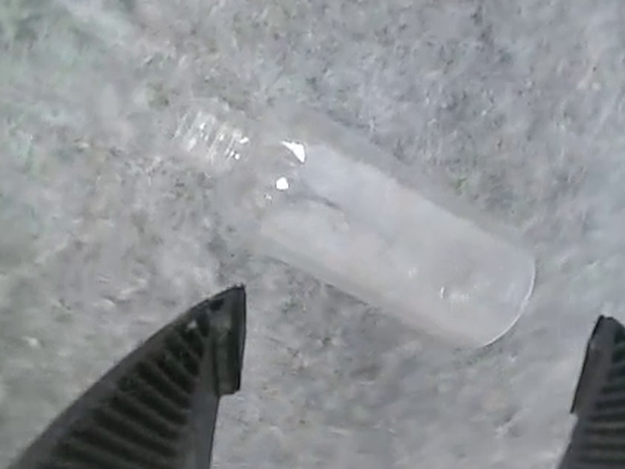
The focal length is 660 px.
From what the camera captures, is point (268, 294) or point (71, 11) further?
point (268, 294)

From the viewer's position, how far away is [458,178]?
0.743ft

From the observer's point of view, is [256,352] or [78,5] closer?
[78,5]

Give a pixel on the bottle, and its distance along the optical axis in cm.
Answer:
(366, 238), 22.2 cm

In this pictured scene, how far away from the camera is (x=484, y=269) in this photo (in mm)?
240

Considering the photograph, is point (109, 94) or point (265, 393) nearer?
point (109, 94)

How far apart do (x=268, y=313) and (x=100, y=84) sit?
8.8 centimetres

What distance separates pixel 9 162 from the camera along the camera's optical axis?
0.596 ft

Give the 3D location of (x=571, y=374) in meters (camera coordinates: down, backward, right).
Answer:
(0.056, -0.267, 0.103)

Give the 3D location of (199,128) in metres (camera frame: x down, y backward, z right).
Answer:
(-0.031, -0.194, -0.033)

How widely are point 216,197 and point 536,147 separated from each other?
0.114 meters

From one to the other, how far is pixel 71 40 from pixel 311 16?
0.224 feet

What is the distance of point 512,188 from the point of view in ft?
0.769

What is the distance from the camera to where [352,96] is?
0.678 ft

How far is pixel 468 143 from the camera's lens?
22.4cm

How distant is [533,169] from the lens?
23.5cm

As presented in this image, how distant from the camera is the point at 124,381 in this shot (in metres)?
0.104

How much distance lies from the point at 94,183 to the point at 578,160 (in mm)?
167
